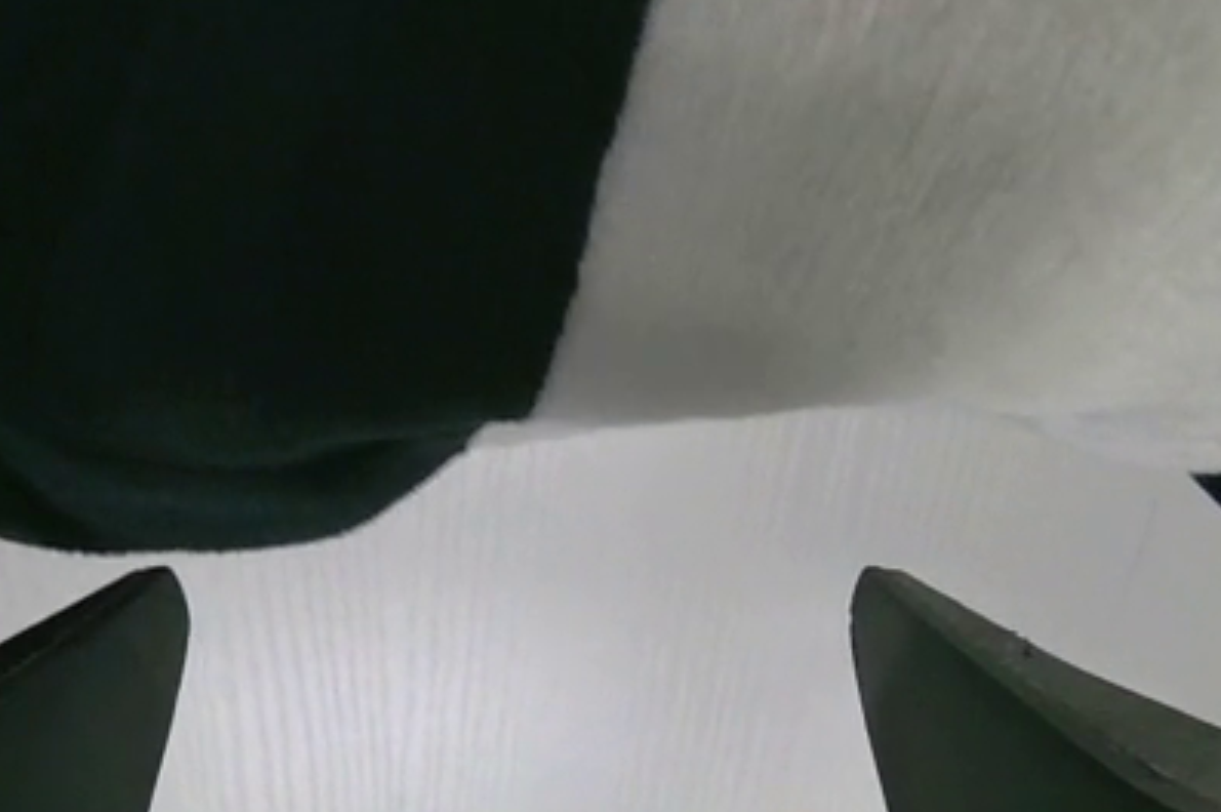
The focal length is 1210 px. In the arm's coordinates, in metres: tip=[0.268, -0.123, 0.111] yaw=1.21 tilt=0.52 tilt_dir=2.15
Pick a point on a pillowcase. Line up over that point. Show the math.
Pillowcase: pixel (186, 133)
Going straight down, the gripper lands at: (353, 319)
Gap right in the picture ≈ -0.033 m
Gap up in the picture ≈ 0.065 m
Picture right, in the arm's axes = (cos(yaw), sin(yaw)) = (cos(1.21), sin(1.21)) = (0.353, 0.936)
Picture up, in the arm's axes = (-sin(yaw), cos(yaw)) = (-0.936, 0.353)
Move = gap right * picture right + gap up * picture up = -0.033 * (0.353, 0.936) + 0.065 * (-0.936, 0.353) = (-0.072, -0.008) m
New position = tip + move = (0.268, -0.123) + (-0.072, -0.008) = (0.196, -0.131) m
Distance to move = sqrt((-0.072)^2 + (-0.008)^2) = 0.072 m
Lined up before the move (within 0.02 m)? 0.072 >= 0.02, so no
